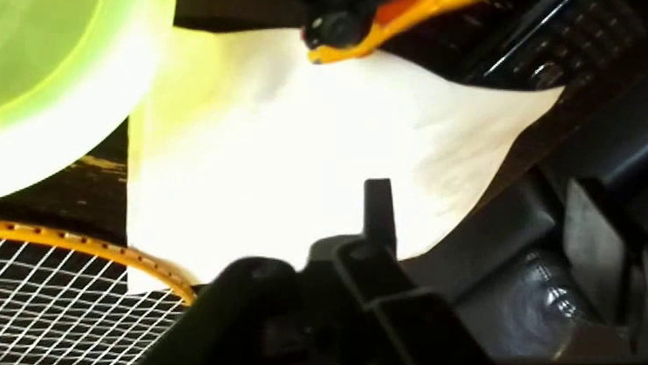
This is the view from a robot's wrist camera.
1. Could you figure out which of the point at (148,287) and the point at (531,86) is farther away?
the point at (148,287)
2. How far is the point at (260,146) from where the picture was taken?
The camera is 0.266 m from the point at (260,146).
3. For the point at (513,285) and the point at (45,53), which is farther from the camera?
The point at (513,285) is the more distant one.
